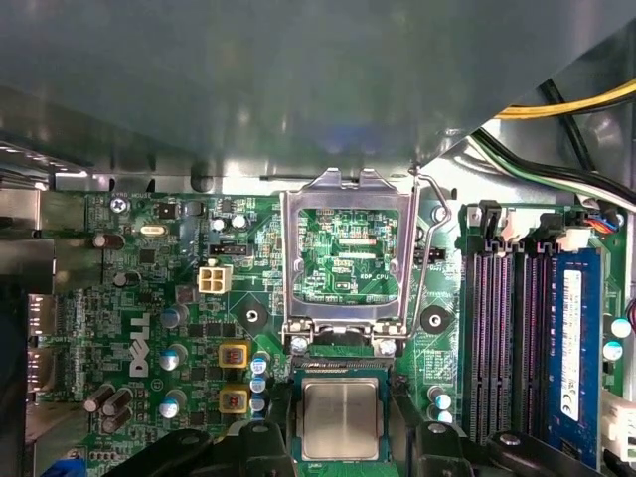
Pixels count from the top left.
Prompt: From this vantage point, how far off is the cpu at (340,418)?
Response: Looks like 15.2 centimetres.

Prompt: Could you estimate how far the blue memory module at (573,339) is from the camera?
Response: Roughly 14.1 centimetres from the viewpoint.

Prompt: What's the z-distance of the green motherboard at (180,299) from the camera?
Response: Estimated at 15.8 centimetres.

Prompt: I'd like to know the distance between the blue memory module at (573,339) and the green motherboard at (180,299).
Response: Somewhere around 14.9 centimetres.

Prompt: Pixel (438,104) and pixel (469,265): which is further from the camera?
Response: Pixel (469,265) lies farther out.

Prompt: Which one is closer to the lens, pixel (571,124) or pixel (52,207), in this image?
Response: I'd say pixel (52,207).

Prompt: Range to pixel (156,268)?
Response: I'd estimate 16.2 centimetres.

